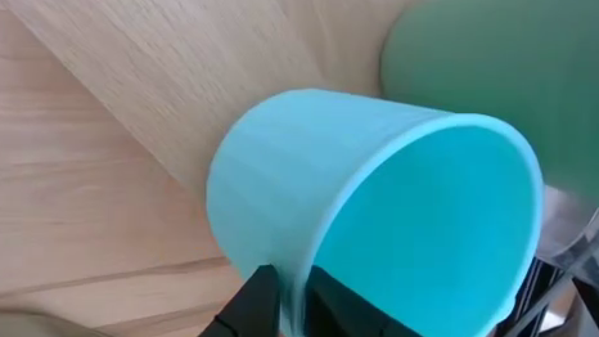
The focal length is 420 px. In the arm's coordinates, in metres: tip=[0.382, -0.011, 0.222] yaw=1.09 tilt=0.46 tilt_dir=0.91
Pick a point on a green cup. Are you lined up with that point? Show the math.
Green cup: pixel (530, 52)
Where the gripper would land: (248, 244)
Gap right in the image ≈ 0.077 m
Gap up in the image ≈ 0.055 m
Image right, in the arm's axes = (cos(yaw), sin(yaw)) = (cos(1.09), sin(1.09)) = (0.462, 0.887)
Image up, in the arm's axes = (-sin(yaw), cos(yaw)) = (-0.887, 0.462)
Move = gap right × image right + gap up × image up = 0.077 × (0.462, 0.887) + 0.055 × (-0.887, 0.462) = (-0.013, 0.094) m
New position = tip + move = (0.382, -0.011) + (-0.013, 0.094) = (0.369, 0.083) m
Distance to move = √((-0.013)² + 0.094²) = 0.095 m
Lined up (within 0.02 m)? 0.095 ≥ 0.02, so no
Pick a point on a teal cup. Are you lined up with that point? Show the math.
Teal cup: pixel (379, 191)
Where the gripper would land: (248, 244)
Gap right in the image ≈ 0.065 m
Gap up in the image ≈ 0.001 m
Image right, in the arm's axes = (cos(yaw), sin(yaw)) = (cos(1.09), sin(1.09)) = (0.462, 0.887)
Image up, in the arm's axes = (-sin(yaw), cos(yaw)) = (-0.887, 0.462)
Move = gap right × image right + gap up × image up = 0.065 × (0.462, 0.887) + 0.001 × (-0.887, 0.462) = (0.029, 0.058) m
New position = tip + move = (0.382, -0.011) + (0.029, 0.058) = (0.411, 0.047) m
Distance to move = √(0.029² + 0.058²) = 0.065 m
Lined up (within 0.02 m)? 0.065 ≥ 0.02, so no
